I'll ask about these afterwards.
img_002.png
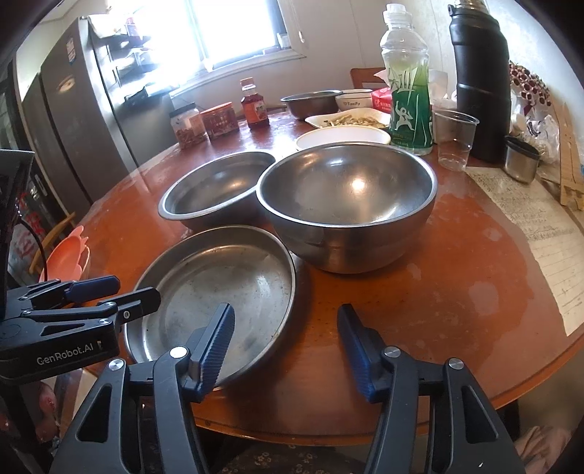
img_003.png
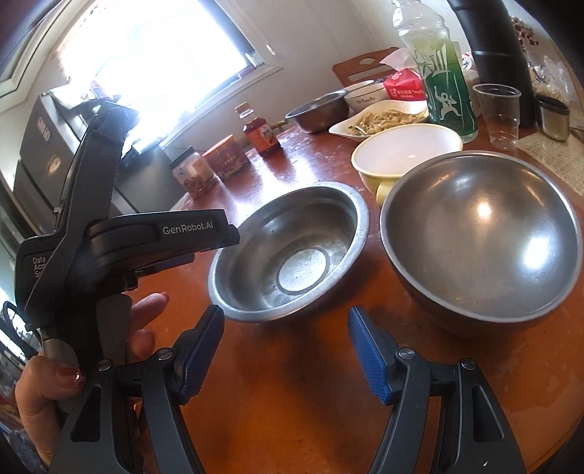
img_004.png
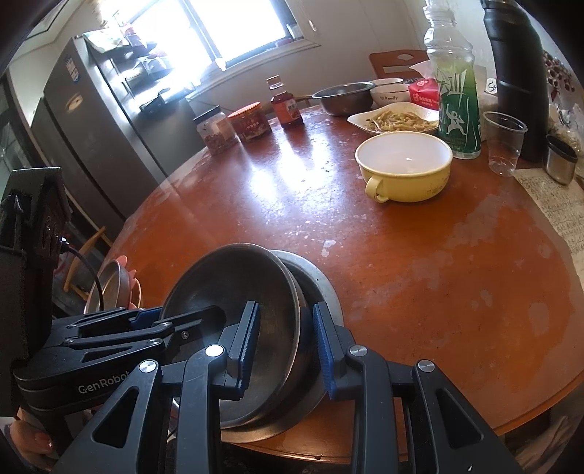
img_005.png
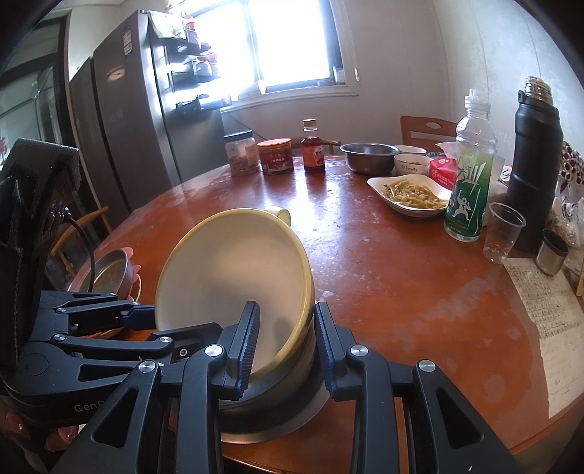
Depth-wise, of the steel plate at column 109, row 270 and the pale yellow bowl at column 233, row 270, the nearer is the pale yellow bowl.
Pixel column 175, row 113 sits 91.2 cm from the camera.
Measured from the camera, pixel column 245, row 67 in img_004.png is 103.6 cm away.
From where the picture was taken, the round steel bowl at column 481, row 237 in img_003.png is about 10.2 cm away.
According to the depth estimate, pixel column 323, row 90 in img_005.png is 113.5 cm from the camera.
